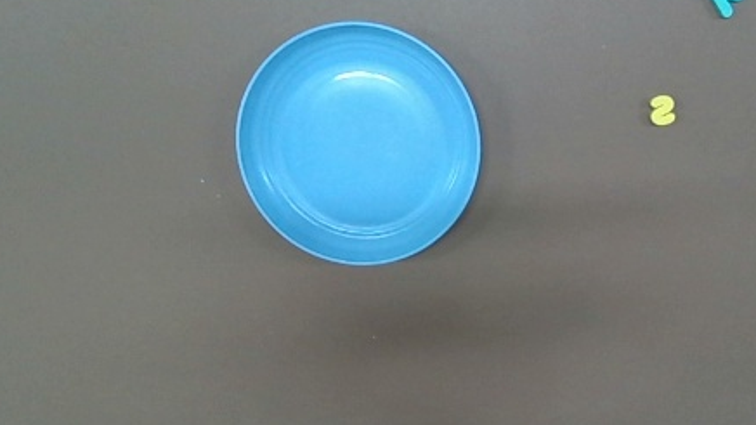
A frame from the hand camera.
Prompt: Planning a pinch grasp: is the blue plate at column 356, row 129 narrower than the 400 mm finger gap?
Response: yes

